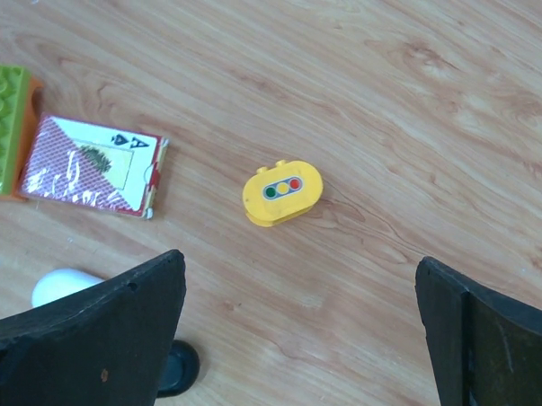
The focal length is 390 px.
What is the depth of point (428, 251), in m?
0.341
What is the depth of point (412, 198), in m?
0.347
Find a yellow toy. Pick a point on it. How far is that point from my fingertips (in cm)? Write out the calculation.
Where the fingertips would meet: pixel (299, 260), depth ≈ 14.9 cm
Yellow toy: pixel (283, 189), depth ≈ 29.6 cm
Ahead = object depth - fingertip depth = 29.6 - 14.9 = 14.7 cm
Right of the fingertips ≈ -1.8 cm
Down from the fingertips ≈ -3.7 cm
Total distance = √(ahead² + right² + down²) = √(14.7² + (-1.8)² + (-3.7)²) = 15.3 cm
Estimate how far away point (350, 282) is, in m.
0.325
